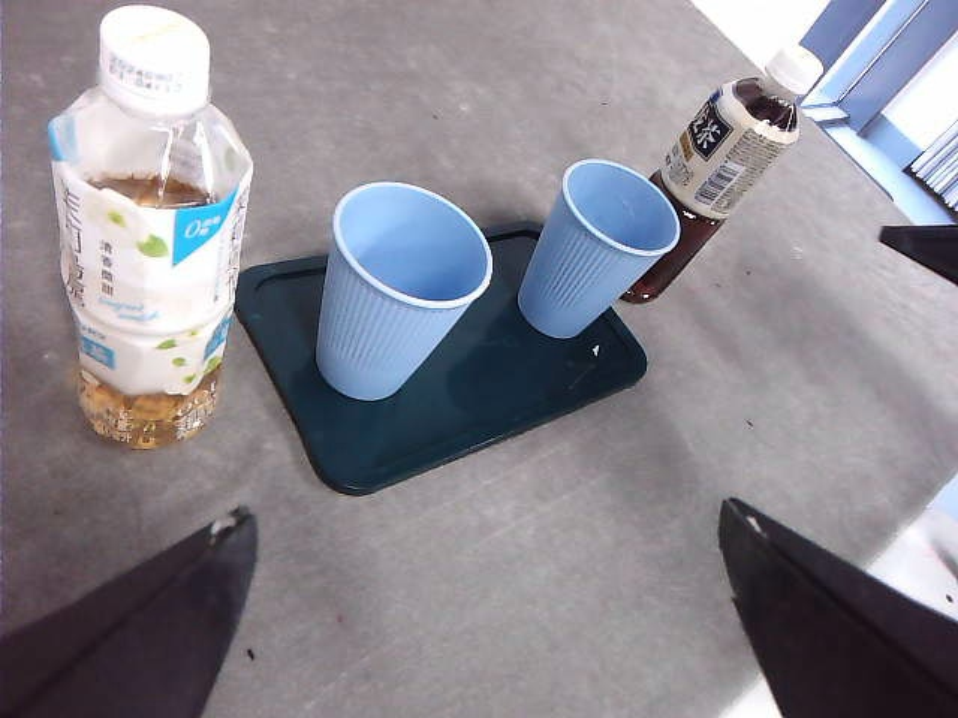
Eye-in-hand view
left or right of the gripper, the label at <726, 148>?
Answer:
Right.
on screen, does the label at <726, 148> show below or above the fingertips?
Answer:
Above.
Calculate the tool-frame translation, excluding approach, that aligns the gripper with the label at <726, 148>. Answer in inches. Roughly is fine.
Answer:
Right: 6 inches, then up: 2 inches.
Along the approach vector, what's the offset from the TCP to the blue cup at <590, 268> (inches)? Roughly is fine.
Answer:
13 inches.
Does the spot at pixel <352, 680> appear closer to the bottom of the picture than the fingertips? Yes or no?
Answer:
Yes.
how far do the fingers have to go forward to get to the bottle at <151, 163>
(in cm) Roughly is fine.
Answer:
12 centimeters.
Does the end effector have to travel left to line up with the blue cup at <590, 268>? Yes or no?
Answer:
No.
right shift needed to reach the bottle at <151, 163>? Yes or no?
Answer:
No.
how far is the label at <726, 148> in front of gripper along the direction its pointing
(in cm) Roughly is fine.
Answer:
35 centimeters.
